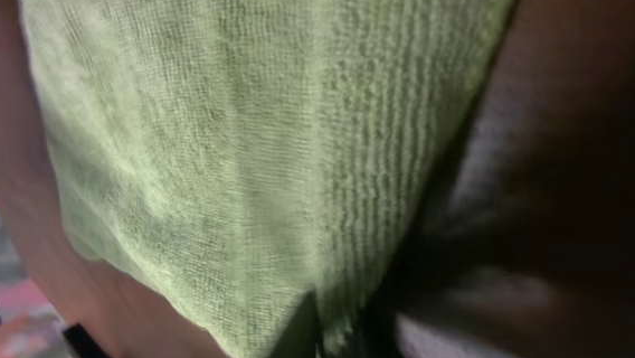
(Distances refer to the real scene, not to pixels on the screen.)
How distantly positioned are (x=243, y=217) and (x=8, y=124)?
36.7 centimetres

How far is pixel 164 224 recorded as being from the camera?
14.6 cm

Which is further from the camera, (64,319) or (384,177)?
(64,319)

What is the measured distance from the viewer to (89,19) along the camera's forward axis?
0.416ft

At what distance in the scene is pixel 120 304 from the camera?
293 mm

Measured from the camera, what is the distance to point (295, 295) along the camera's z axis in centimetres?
11.1

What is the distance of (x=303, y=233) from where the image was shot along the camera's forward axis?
100 millimetres

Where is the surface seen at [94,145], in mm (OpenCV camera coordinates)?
(-98, -14, 162)

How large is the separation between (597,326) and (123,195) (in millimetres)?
169

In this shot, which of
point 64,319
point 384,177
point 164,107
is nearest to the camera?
point 384,177

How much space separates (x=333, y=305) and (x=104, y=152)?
124 mm

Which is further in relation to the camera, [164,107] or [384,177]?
[164,107]

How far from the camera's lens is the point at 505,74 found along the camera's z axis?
2.35 inches

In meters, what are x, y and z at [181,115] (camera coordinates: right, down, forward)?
(-0.043, -0.020, 0.117)

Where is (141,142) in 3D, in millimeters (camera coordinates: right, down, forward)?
(-65, -13, 135)

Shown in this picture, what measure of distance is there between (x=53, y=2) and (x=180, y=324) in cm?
16.7

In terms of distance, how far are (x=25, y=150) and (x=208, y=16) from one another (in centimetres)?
34.6

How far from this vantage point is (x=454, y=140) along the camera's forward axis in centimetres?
7.0

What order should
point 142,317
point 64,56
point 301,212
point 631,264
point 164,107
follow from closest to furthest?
point 631,264 < point 301,212 < point 164,107 < point 64,56 < point 142,317

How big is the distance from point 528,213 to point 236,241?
0.089 m

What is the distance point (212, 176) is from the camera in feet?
0.389

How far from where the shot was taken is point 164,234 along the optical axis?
147mm

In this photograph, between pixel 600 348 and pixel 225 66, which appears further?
pixel 225 66
